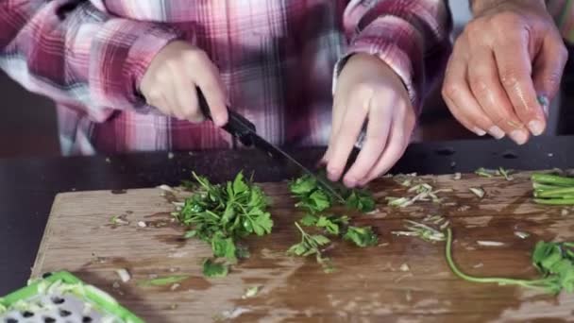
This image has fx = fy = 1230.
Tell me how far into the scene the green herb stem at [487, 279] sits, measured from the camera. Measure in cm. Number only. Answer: 109.0
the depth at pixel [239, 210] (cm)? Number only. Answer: 117.5
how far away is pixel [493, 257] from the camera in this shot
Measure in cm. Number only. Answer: 112.6
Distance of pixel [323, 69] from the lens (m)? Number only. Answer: 1.438
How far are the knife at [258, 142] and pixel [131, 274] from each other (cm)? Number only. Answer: 19.5
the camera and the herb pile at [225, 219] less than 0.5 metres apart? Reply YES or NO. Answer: NO
